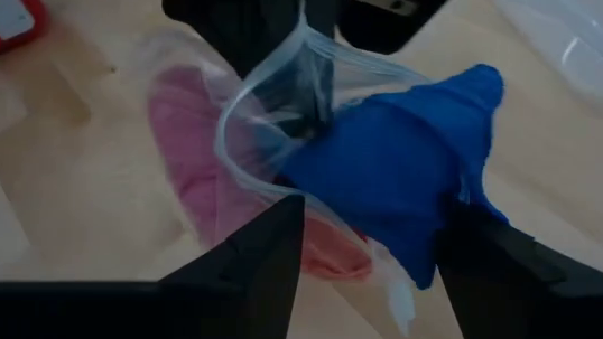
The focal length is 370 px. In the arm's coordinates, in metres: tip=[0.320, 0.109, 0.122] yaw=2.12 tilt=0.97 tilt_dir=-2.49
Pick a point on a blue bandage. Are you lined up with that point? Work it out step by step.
Blue bandage: at (399, 170)
Spot straight below the gripper: (365, 206)
Offset right in the image ≈ 0.010 m
Offset up in the image ≈ 0.001 m
Image right, in the arm's axes = (cos(yaw), sin(yaw)) = (cos(2.12), sin(2.12)) = (-0.522, 0.853)
Image up, in the arm's axes = (-sin(yaw), cos(yaw)) = (-0.853, -0.522)
Move = offset right × image right + offset up × image up = 0.010 × (-0.522, 0.853) + 0.001 × (-0.853, -0.522) = (-0.006, 0.008) m
New position = tip + move = (0.320, 0.109) + (-0.006, 0.008) = (0.314, 0.117) m
Distance to move = √((-0.006)² + 0.008²) = 0.010 m
Lined up (within 0.02 m)? 0.010 < 0.02, so yes
